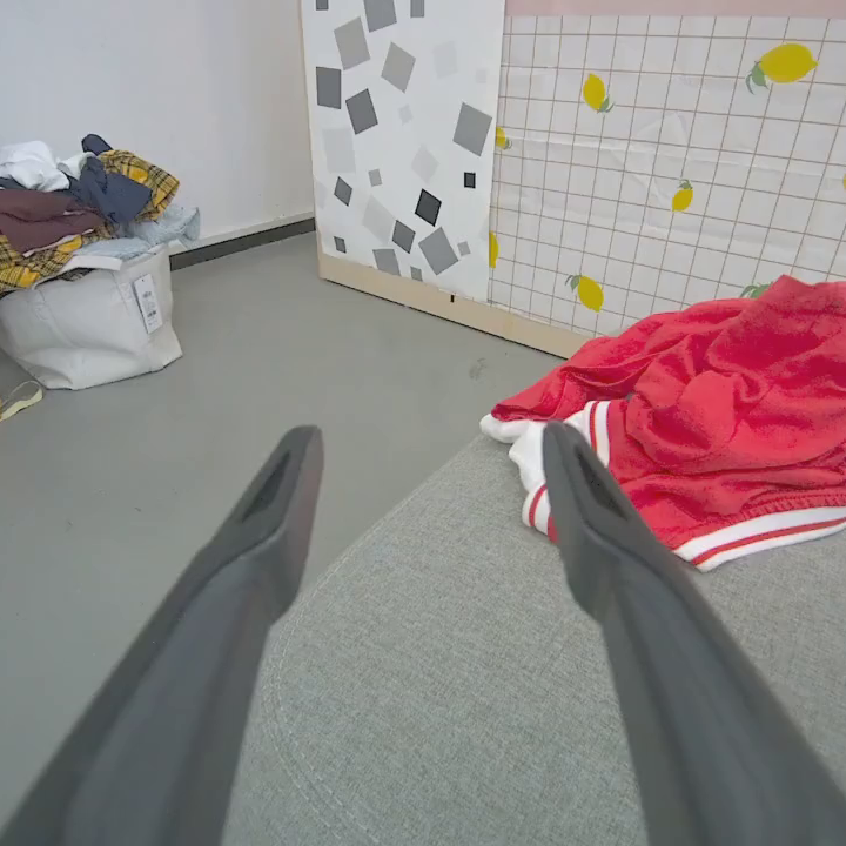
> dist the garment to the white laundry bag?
45.3 inches
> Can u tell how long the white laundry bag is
My estimate is 13.5 inches.
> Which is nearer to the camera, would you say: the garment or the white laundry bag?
Pretty sure it's the garment.
